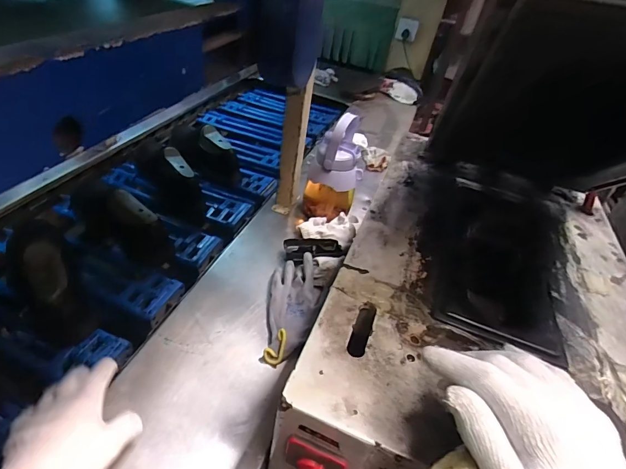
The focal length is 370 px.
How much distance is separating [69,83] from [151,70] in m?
0.091

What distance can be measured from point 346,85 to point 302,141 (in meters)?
1.048

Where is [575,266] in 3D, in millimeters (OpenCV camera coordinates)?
(398, 48, 601)

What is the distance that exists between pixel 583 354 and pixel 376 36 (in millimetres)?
1716

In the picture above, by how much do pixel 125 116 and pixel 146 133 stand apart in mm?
825

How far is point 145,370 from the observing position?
0.504 meters

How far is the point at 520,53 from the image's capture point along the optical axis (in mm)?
650

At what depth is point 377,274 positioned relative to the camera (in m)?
0.509

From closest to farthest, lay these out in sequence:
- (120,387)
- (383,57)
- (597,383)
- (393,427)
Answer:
1. (393,427)
2. (597,383)
3. (120,387)
4. (383,57)

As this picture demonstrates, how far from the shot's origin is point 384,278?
19.94 inches

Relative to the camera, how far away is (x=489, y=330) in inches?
17.73

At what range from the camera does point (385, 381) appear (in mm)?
386

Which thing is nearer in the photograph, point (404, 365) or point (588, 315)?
point (404, 365)

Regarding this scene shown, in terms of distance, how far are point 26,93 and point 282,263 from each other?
50.2 centimetres

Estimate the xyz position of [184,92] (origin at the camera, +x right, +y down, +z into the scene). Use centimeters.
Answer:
(-14.1, -15.6, 40.2)

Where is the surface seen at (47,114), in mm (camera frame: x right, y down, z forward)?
(-192, -87, 257)

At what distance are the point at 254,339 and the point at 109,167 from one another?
635 mm

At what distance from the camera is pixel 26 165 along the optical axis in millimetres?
252

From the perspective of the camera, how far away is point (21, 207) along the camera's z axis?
735 mm

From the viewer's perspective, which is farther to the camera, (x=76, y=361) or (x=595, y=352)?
(x=76, y=361)

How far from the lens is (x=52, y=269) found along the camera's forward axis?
52.1cm

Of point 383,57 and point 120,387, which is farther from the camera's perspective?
point 383,57

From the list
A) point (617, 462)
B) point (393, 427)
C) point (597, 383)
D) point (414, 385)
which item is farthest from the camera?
point (597, 383)
